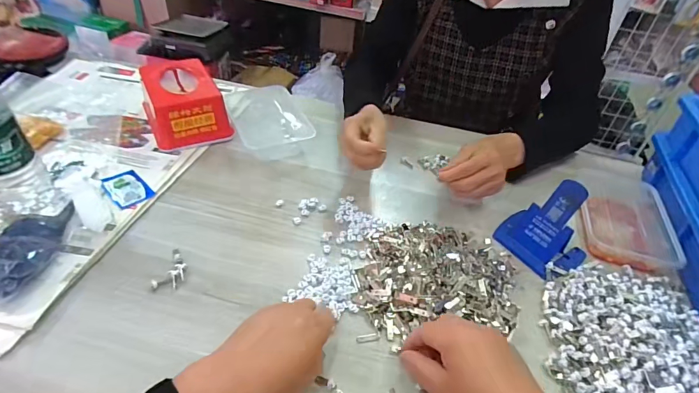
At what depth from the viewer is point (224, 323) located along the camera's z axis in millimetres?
403

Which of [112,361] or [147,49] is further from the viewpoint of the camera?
[147,49]

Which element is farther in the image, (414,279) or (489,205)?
(489,205)

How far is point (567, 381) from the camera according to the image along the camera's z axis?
38.5 cm

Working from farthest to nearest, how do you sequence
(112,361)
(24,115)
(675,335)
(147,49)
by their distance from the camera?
(147,49)
(24,115)
(675,335)
(112,361)

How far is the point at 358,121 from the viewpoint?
0.520m

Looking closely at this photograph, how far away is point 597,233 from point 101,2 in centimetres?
199.0

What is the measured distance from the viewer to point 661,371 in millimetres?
378

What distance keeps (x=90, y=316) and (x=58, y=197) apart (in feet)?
0.588

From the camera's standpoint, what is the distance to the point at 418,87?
78.2cm

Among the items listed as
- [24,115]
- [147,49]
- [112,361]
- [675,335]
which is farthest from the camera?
[147,49]

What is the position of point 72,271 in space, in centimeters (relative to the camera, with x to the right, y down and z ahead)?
(-28.9, 7.8, 41.3)

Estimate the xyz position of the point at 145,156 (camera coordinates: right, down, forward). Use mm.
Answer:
(-290, -57, 564)

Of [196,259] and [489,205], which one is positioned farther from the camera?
[489,205]

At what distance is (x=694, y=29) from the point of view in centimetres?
135.4

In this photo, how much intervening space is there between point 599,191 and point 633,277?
14.0 cm

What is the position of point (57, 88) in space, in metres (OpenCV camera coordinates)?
(-0.479, -0.177, 0.649)

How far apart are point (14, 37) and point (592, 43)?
3.213 ft

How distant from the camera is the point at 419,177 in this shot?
0.608m

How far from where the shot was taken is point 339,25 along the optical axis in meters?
1.950

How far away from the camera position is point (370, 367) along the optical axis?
0.390 metres

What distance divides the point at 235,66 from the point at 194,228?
156.4 centimetres

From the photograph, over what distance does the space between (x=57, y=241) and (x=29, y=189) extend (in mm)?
102
